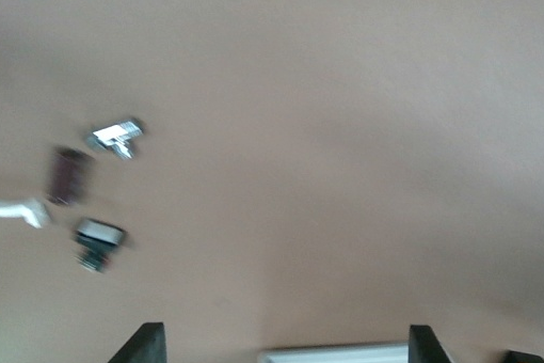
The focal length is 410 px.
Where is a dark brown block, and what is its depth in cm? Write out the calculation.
Pixel: (67, 175)
Endpoints: (64, 205), (75, 150)
Apparent span = sqrt((75 - 64)**2 + (205 - 150)**2) = 56 px
Actual span ~ 6.5 cm
Distance from the camera = focal length * actual span / apparent span = 410 * 6.5 / 56 = 47.6 cm
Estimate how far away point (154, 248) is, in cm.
53.3
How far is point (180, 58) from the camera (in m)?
0.454
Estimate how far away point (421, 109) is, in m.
0.512
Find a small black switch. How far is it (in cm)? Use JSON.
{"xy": [98, 240], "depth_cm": 49.4}
